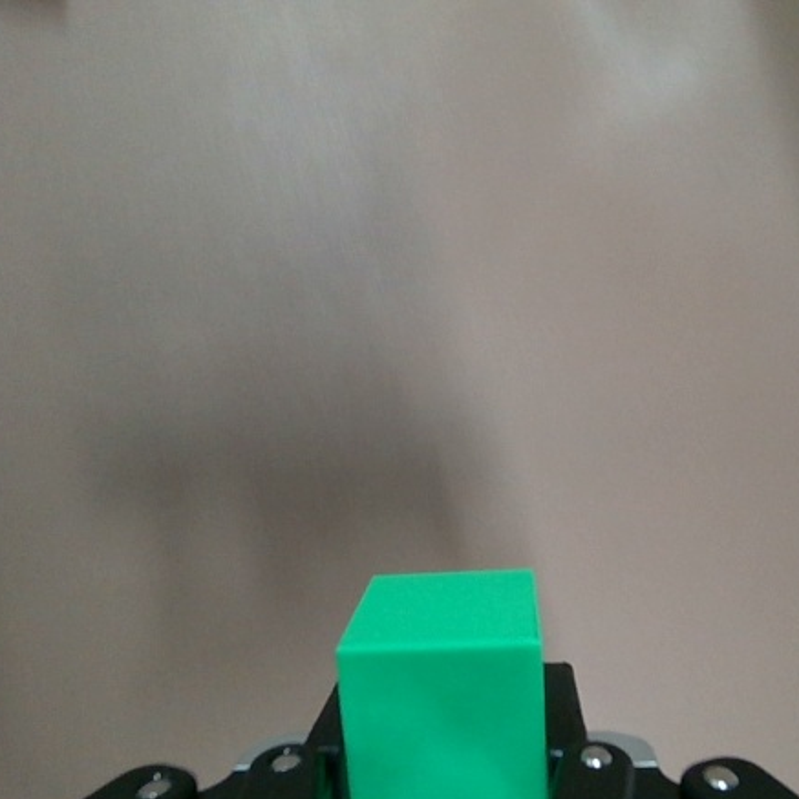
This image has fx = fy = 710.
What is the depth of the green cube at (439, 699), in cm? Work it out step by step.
Physical size ≈ 3.4 cm
Endpoints: (341, 704), (543, 695)
Apparent size = √((543 − 341)² + (704 − 695)²) = 202 px
Depth = focal length × physical size ÷ apparent size = 710 × 3.4 ÷ 202 = 12.0 cm
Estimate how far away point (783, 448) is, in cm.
27.0
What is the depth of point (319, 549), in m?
0.238
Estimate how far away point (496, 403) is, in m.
0.257
